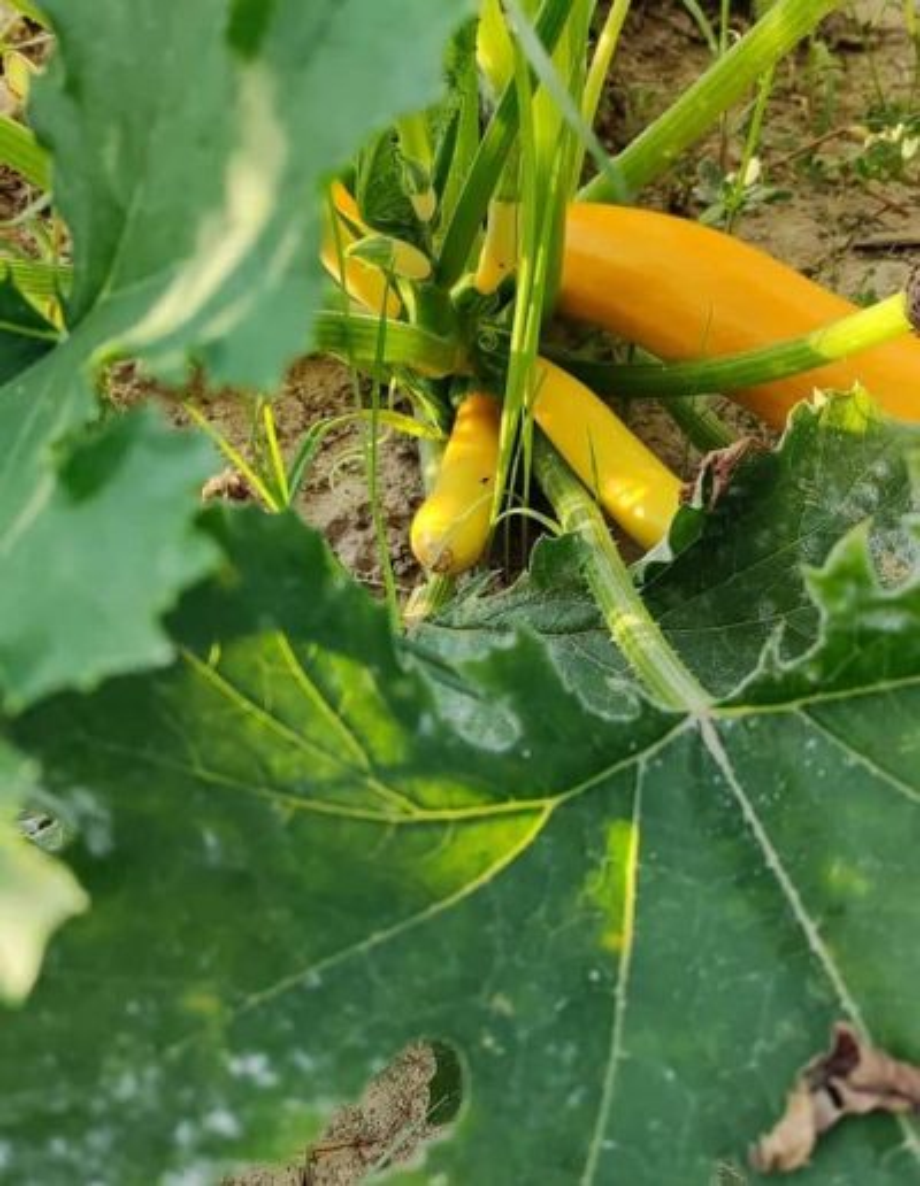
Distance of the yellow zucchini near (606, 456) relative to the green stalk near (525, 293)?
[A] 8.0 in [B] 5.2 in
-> [B] 5.2 in
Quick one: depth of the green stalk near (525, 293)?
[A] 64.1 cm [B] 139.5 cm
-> [B] 139.5 cm
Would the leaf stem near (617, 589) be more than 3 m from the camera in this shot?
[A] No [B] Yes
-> [A] No
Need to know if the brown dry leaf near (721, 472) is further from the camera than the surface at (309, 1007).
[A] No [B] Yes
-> [B] Yes
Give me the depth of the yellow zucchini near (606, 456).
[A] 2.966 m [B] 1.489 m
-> [B] 1.489 m
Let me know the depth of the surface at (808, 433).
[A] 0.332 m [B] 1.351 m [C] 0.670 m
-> [B] 1.351 m
